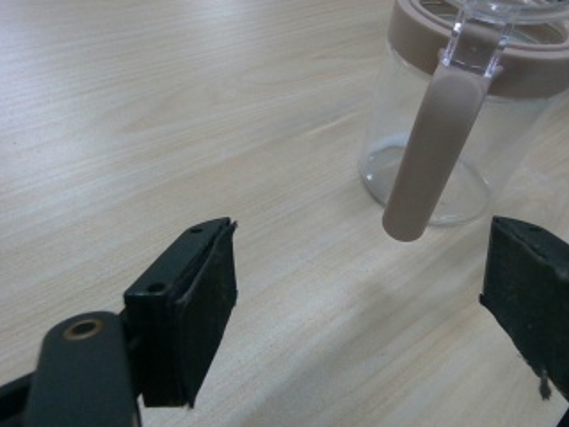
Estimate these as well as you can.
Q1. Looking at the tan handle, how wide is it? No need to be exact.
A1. 2 cm

